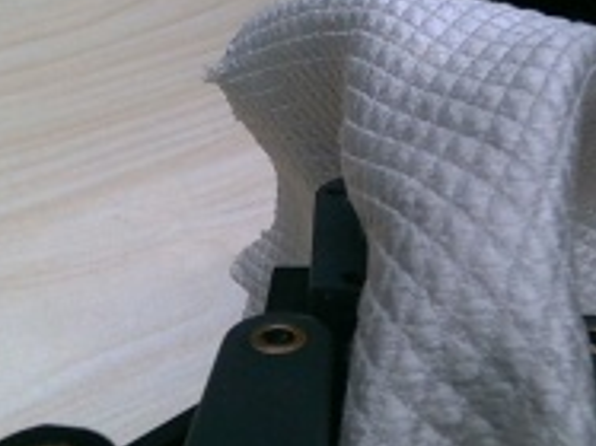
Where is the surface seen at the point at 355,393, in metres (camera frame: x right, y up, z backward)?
(0.006, -0.017, -0.070)

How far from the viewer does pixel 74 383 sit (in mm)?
207

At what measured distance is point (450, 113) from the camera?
0.255ft

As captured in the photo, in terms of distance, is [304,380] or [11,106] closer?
[304,380]

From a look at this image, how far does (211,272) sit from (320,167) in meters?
0.103

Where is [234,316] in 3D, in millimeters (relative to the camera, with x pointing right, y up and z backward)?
(-19, -29, -216)

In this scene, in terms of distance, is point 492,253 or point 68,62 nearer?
point 492,253

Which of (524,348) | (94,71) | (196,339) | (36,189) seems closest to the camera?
(524,348)

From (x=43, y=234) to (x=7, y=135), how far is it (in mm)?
45

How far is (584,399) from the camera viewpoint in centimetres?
6.4

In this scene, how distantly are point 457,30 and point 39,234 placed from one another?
7.21 inches

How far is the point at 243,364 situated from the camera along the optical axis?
0.075m

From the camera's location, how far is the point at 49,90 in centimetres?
26.3

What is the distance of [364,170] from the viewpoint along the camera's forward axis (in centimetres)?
8.1

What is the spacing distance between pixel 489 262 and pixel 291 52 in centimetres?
5.6

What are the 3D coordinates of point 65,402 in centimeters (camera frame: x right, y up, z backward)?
(-6.6, -5.2, -20.5)

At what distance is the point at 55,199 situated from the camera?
0.239 m

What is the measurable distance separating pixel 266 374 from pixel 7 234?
7.29 inches

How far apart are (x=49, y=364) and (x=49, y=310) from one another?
18mm

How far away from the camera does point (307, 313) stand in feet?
0.296

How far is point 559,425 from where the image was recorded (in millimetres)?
62

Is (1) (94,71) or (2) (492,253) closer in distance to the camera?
(2) (492,253)

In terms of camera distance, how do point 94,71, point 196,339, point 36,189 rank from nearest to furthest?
point 196,339 → point 36,189 → point 94,71
